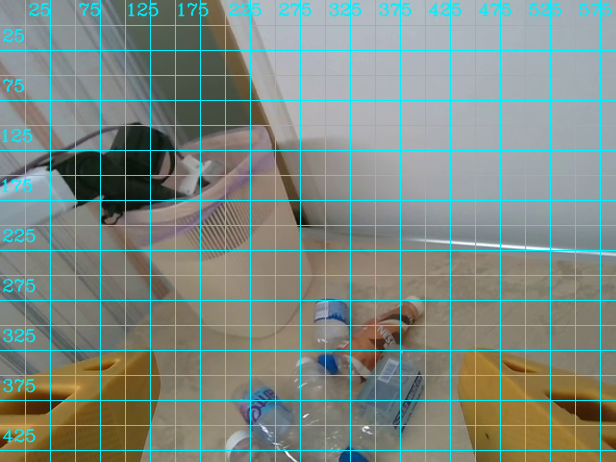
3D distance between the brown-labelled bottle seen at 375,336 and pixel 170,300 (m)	0.533
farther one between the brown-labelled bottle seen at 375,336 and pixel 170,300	pixel 170,300
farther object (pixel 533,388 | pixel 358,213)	pixel 358,213
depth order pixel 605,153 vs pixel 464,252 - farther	pixel 464,252
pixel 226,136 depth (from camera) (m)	0.706
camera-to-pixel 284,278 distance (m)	0.656
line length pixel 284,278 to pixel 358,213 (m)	0.323
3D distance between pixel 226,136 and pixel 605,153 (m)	0.616
